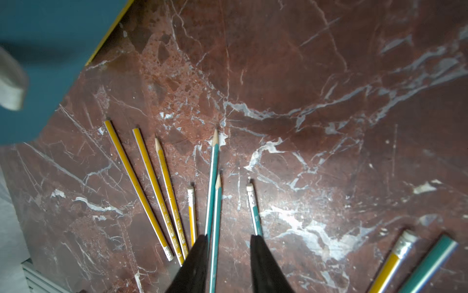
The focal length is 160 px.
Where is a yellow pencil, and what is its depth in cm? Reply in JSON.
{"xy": [114, 137], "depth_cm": 21.0}
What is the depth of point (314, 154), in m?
0.135
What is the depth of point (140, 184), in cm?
21.7
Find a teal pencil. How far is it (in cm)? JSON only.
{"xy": [218, 179], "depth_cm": 16.6}
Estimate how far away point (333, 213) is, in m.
0.139
